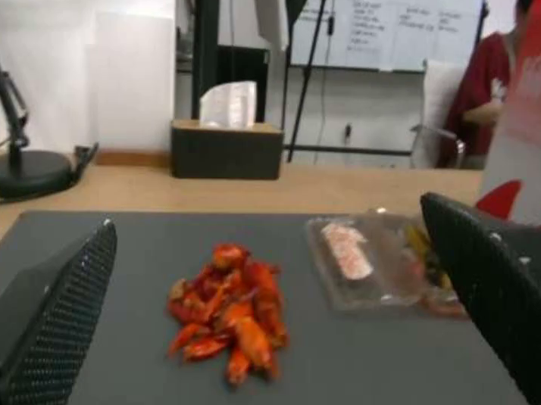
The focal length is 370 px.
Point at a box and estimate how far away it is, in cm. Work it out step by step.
Location: (214, 154)
Edges: (171, 148), (282, 150)
Apparent size = sqrt((282 - 171)^2 + (150 - 148)^2) = 111 px
Real size ≈ 22.5 cm
Depth = focal length * real size / apparent size = 370 * 22.5 / 111 = 75.0 cm
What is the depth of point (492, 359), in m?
0.366
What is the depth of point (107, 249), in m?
0.110
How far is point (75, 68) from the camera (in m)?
0.764
